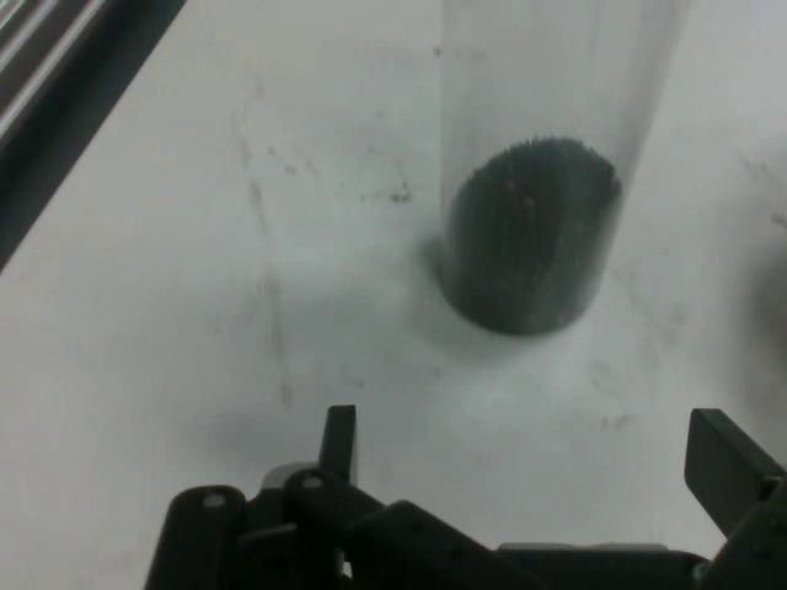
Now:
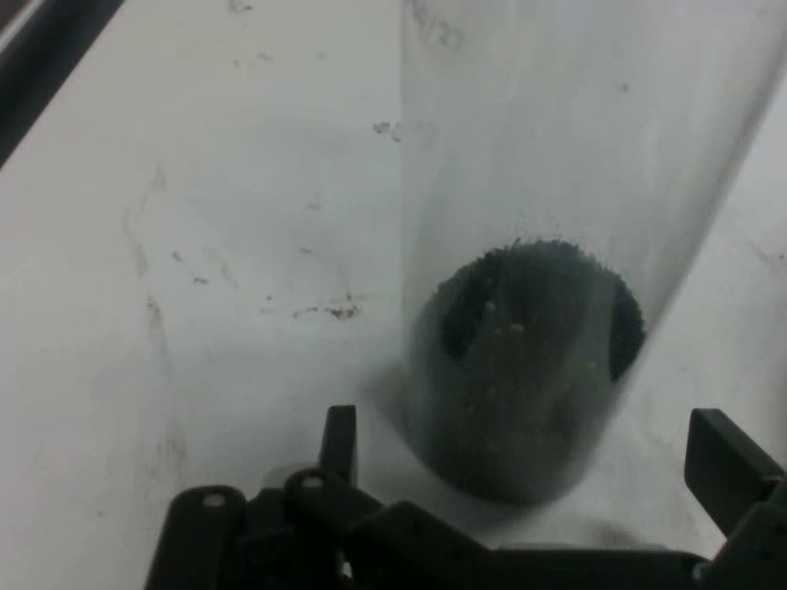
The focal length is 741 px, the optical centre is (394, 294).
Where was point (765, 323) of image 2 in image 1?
[739, 217]
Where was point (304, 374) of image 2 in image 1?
[368, 242]
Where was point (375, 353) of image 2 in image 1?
[423, 229]
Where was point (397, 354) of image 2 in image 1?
[440, 230]
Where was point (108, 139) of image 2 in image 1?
[217, 56]
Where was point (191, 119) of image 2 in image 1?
[283, 41]
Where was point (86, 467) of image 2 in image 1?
[209, 298]
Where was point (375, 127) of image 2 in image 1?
[434, 50]
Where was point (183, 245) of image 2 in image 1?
[277, 142]
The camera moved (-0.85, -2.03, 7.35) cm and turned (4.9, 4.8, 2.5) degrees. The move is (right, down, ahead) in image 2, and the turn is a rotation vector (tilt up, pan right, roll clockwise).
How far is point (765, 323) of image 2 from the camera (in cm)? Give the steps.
Match in image 1: (739, 217)
Lens distortion: small
Corrected for the turn = (739, 217) rotated by (-4.9, -4.8, -2.5) degrees = (662, 269)
Disparity in x = 662 - 765 = -103 px
Pixels from centre = 662 - 394 = 268 px
Depth = (focal length * move right - pixels from centre * move ahead) / disparity = (741 * (-0.85) - 268 * 7.35) / (-103) = (-629.85 - 1969.8) / (-103) = -2599.65 / (-103) = 25.2 cm
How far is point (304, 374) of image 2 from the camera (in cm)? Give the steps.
Match in image 1: (368, 242)
Lens distortion: small
Corrected for the turn = (368, 242) rotated by (-4.9, -4.8, -2.5) degrees = (305, 308)
Disparity in y = 308 - 374 = -66 px
Pixels from centre = 308 - 294 = 14 px
Depth = (focal length * move down - pixels from centre * move ahead) / disparity = (741 * (-2.03) - 14 * 7.35) / (-66) = (-1504.23 - 102.9) / (-66) = -1607.13 / (-66) = 24.4 cm
